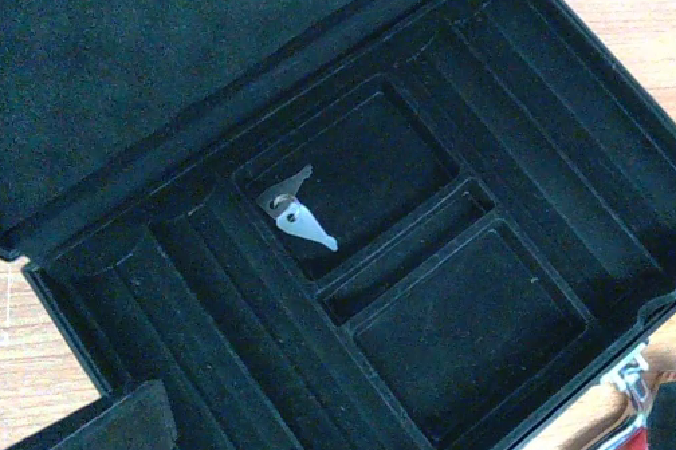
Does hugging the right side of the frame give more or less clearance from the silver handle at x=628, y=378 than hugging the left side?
Less.
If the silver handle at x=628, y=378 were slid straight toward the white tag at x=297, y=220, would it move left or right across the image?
Left.
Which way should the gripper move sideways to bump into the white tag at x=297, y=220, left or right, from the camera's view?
Left.
